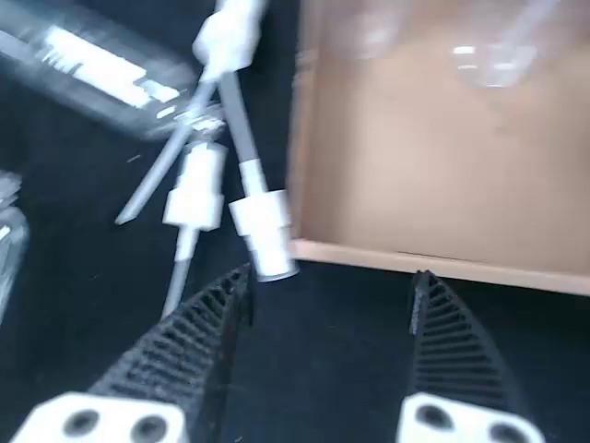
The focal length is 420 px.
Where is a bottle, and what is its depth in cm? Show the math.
Position in the image: (66, 51)
Edge pixels: (69, 105), (108, 21)
Apparent size = sqrt((108 - 69)^2 + (105 - 21)^2) = 93 px
Actual size: about 4.6 cm
Depth = focal length * actual size / apparent size = 420 * 4.6 / 93 = 20.8 cm
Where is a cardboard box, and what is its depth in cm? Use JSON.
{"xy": [422, 170], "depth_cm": 20.6}
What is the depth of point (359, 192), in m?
0.21
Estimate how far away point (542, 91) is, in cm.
20.1
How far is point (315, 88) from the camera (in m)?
0.21
